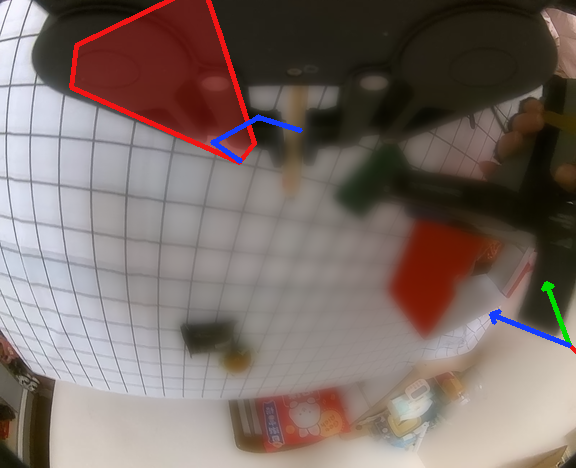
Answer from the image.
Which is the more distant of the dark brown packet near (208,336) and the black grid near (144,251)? the dark brown packet
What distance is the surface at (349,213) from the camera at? 29.3 centimeters
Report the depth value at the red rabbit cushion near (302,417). 82.7 centimeters
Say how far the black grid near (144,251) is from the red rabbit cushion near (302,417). 94.2 centimeters
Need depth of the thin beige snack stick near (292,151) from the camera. 12.6 centimeters
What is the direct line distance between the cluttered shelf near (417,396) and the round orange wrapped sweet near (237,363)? 69.6 centimeters
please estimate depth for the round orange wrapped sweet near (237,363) 34.3 centimeters
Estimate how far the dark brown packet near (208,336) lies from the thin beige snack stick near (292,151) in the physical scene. 26.6 centimeters
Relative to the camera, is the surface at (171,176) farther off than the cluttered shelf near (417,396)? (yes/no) no
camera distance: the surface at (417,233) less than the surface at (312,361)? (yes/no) yes
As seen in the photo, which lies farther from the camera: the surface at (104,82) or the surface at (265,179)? the surface at (265,179)
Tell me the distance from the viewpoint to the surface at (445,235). 28.7 centimeters
